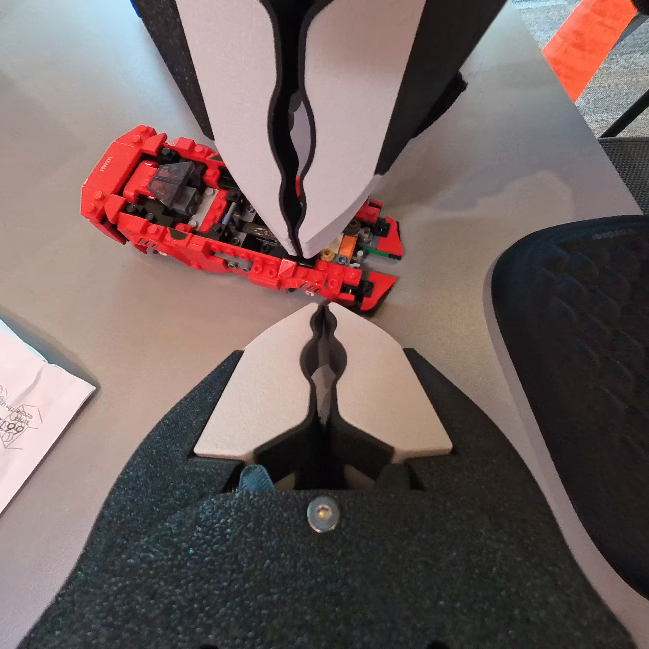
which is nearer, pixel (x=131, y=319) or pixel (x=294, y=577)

pixel (x=294, y=577)

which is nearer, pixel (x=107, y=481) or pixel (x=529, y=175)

pixel (x=107, y=481)

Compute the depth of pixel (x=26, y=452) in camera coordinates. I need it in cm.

about 13.0 cm

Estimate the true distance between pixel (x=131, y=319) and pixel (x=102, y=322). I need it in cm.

about 1.6 cm

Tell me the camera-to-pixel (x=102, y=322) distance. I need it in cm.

about 15.4 cm

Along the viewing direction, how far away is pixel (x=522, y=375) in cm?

about 14.2 cm

